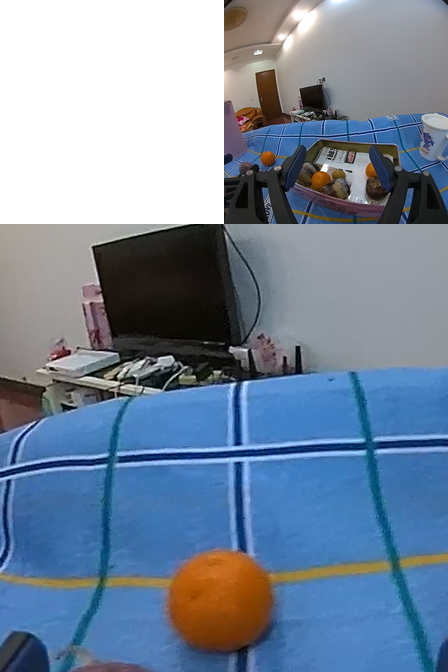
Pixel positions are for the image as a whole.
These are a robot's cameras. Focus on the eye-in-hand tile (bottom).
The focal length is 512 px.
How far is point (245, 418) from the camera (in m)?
0.32
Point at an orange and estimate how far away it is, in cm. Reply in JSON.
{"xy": [220, 600], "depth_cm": 20.9}
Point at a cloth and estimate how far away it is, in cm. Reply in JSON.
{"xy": [298, 477], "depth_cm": 29.0}
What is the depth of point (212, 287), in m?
1.63
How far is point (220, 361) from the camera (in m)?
1.68
